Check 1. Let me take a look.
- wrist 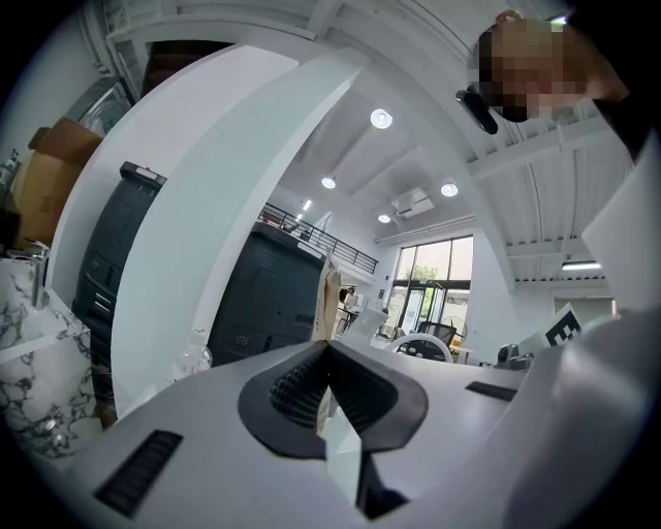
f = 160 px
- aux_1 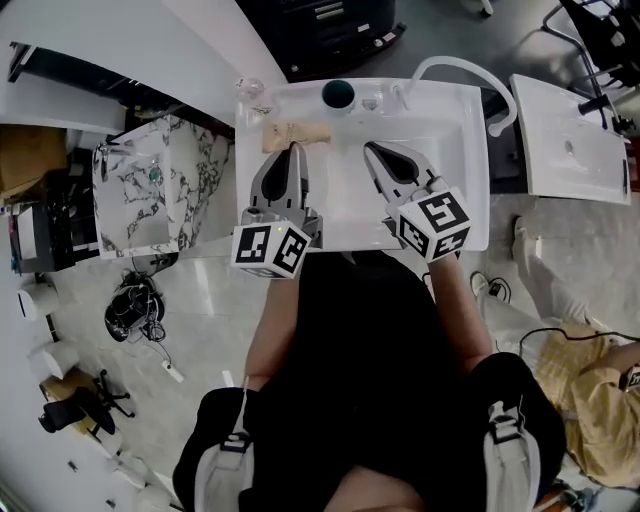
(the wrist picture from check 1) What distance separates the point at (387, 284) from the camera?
21.3 feet

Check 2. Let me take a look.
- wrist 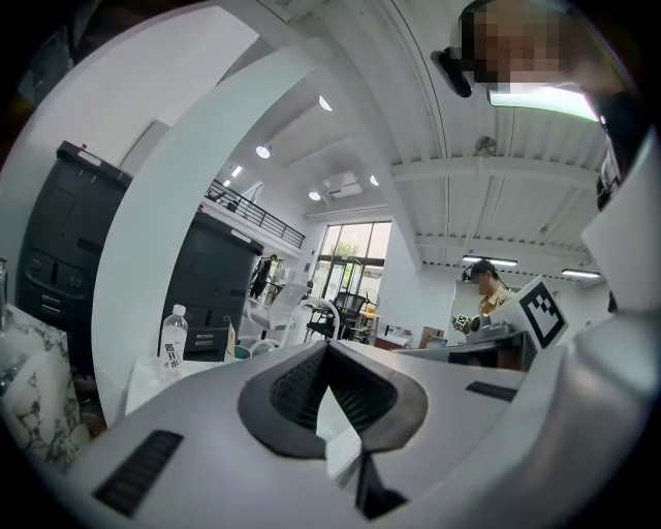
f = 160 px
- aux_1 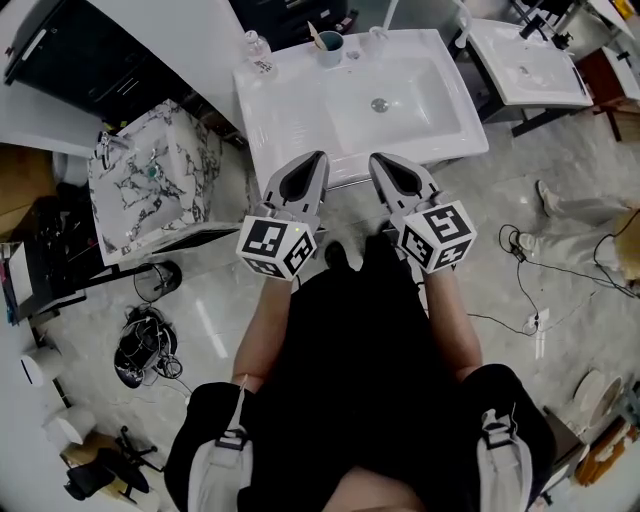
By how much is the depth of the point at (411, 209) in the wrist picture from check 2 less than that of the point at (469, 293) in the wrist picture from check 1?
3.9 feet

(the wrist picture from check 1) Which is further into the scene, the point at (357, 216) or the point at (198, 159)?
the point at (357, 216)

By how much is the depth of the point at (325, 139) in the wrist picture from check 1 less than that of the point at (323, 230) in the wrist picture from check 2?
10.4 feet

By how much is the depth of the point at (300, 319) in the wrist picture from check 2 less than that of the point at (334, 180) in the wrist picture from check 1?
10.9 feet

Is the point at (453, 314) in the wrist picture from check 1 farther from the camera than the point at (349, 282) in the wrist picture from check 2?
nope

